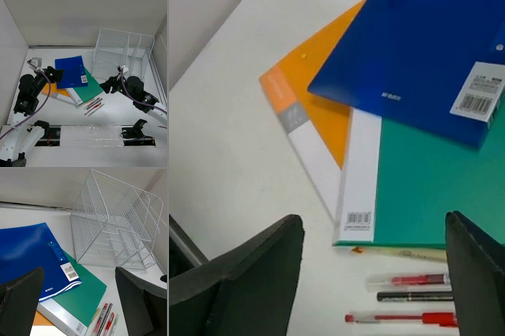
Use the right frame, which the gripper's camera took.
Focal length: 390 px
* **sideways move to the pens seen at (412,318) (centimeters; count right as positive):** 2.9
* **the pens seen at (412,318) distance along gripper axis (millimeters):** 51
